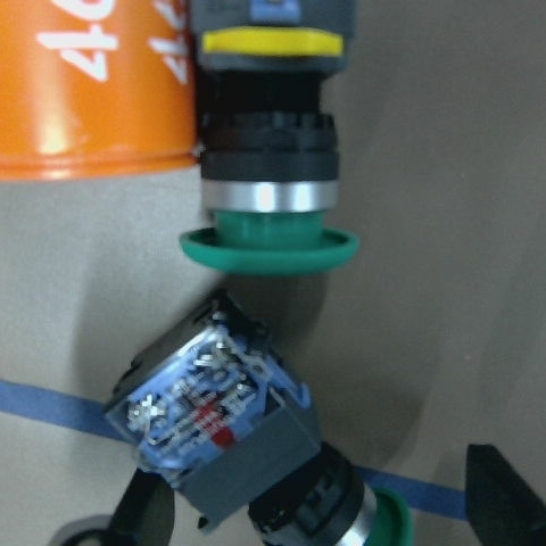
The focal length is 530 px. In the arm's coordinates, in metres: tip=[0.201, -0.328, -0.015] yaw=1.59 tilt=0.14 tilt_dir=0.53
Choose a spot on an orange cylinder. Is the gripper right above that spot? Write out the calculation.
Orange cylinder: pixel (58, 90)
Spot straight below the gripper: (315, 464)
Error right in the picture ≈ -0.046 m
Error up in the picture ≈ 0.103 m
Picture right, in the arm's axes = (cos(yaw), sin(yaw)) = (cos(1.59), sin(1.59)) = (-0.019, 1.000)
Picture up, in the arm's axes = (-sin(yaw), cos(yaw)) = (-1.000, -0.019)
Move = error right × picture right + error up × picture up = -0.046 × (-0.019, 1.000) + 0.103 × (-1.000, -0.019) = (-0.102, -0.048) m
Goal = tip + move = (0.201, -0.328) + (-0.102, -0.048) = (0.099, -0.376) m
Distance to move = √((-0.102)² + (-0.048)²) = 0.113 m
Lined up (within 0.02 m)? 0.113 ≥ 0.02, so no
